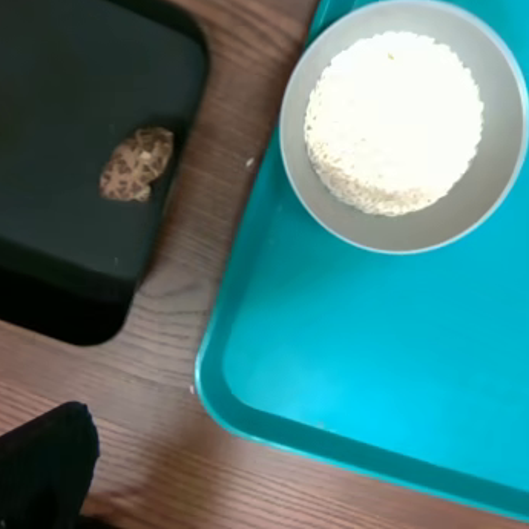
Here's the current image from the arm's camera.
Turning the picture 90 degrees anticlockwise into portrait, which half would hold the teal serving tray at (410, 367), the top or bottom?
top
Should the camera pan right to bring the teal serving tray at (410, 367) to the centre of the shot?
yes
If the photo were rotated a quarter turn counterclockwise, would the small grey bowl at (413, 232) end up nearer the bottom or top?
top
